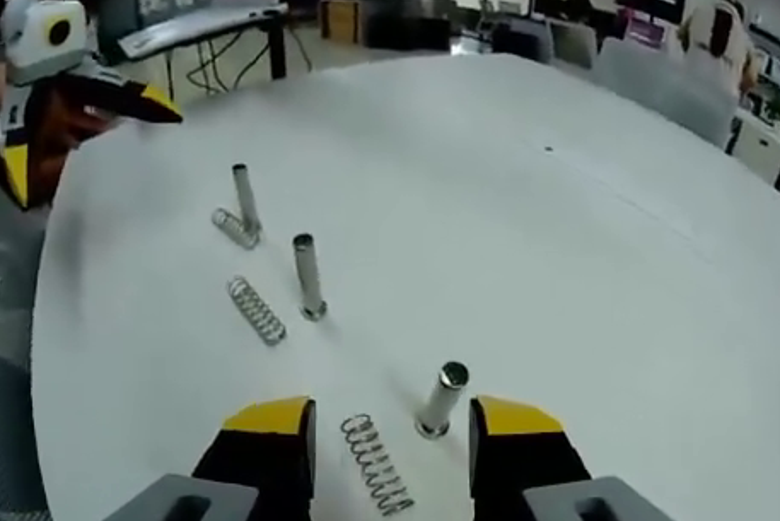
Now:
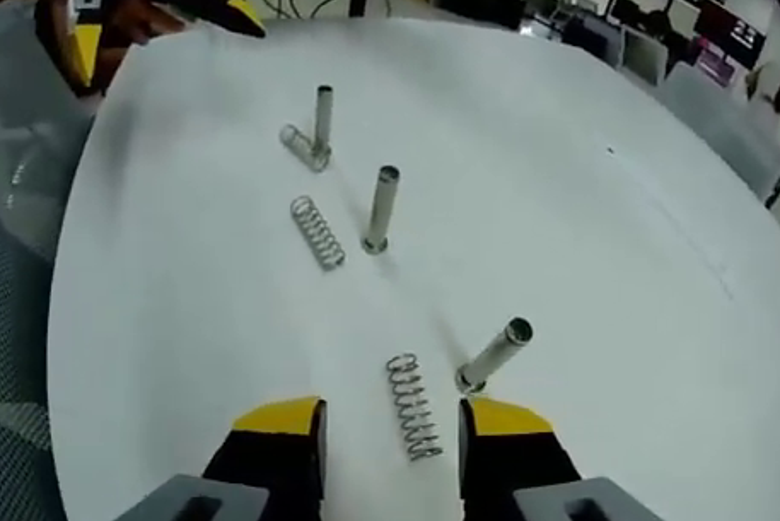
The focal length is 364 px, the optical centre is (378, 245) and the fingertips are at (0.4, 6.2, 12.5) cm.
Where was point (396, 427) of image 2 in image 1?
[362, 484]
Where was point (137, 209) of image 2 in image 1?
[95, 314]
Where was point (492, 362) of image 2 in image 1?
[442, 407]
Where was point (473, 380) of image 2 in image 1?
[434, 425]
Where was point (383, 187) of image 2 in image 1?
[301, 256]
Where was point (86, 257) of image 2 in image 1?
[58, 364]
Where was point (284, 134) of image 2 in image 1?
[215, 217]
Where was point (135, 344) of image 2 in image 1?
[113, 441]
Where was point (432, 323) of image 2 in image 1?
[381, 376]
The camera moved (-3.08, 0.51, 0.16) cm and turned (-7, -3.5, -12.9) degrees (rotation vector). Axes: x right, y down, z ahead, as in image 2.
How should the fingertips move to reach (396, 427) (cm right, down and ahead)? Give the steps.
Same point in image 1: (362, 484)
Lens distortion: too large to triangulate
Estimated depth ≈ 15.8 cm
Right of the camera ≈ 0.9 cm
Down from the camera ≈ 8.7 cm
From the fingertips = (right, down, depth) − fingertips = (0.9, 8.7, 15.8) − (0.4, 6.2, 12.5) = (0.5, 2.5, 3.3) cm
If I closed now, would that point be between the fingertips? no
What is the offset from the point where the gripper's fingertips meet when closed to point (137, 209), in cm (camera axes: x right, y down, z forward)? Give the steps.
Same point in image 1: (95, 314)
Lens distortion: too large to triangulate
Estimated depth ≈ 21.8 cm
Right of the camera ≈ -17.3 cm
Down from the camera ≈ -2.6 cm
From the fingertips = (right, down, depth) − fingertips = (-17.3, -2.6, 21.8) − (0.4, 6.2, 12.5) = (-17.7, -8.8, 9.3) cm
If I closed now, would that point be between the fingertips? no
